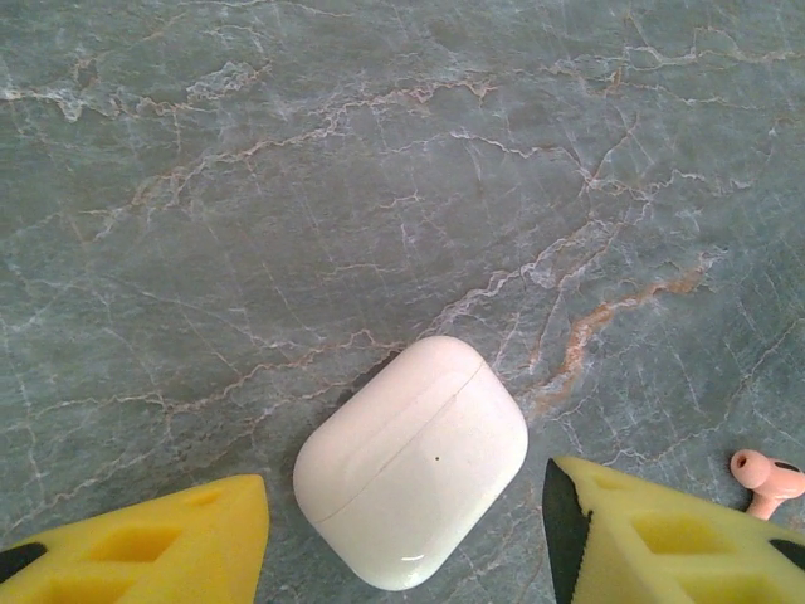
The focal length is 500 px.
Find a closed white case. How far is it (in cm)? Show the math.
Position in the image: (413, 478)
Endpoints: (329, 543), (502, 386)
Apparent span = sqrt((502 - 329)^2 + (543 - 386)^2) = 234 px
Real span ≈ 5.7 cm
Depth = focal length * real span / apparent span = 500 * 5.7 / 234 = 12.2 cm
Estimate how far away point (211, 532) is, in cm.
6.7
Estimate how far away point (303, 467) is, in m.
0.113
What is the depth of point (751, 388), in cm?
19.1
